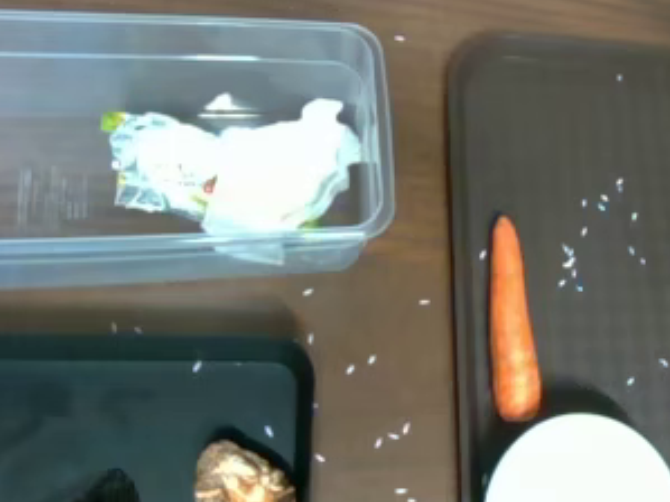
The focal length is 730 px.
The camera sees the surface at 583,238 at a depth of 49.5 centimetres.
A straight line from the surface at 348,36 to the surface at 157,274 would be 18.2 centimetres long.
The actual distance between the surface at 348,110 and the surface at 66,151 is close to 17.9 centimetres.
